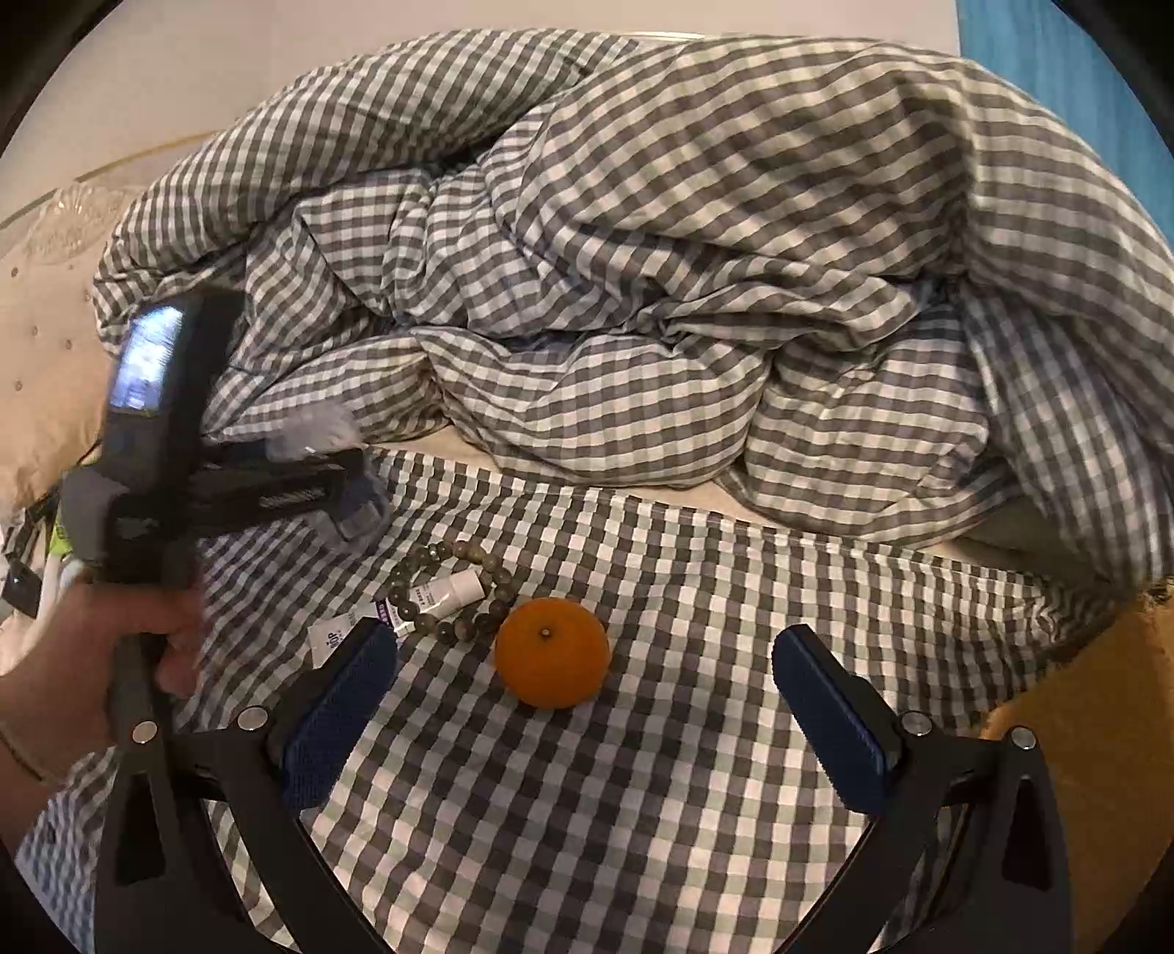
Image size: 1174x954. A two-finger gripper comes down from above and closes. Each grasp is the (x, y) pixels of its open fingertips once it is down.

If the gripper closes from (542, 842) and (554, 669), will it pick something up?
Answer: No

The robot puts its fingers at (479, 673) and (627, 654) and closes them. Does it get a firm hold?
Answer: Yes

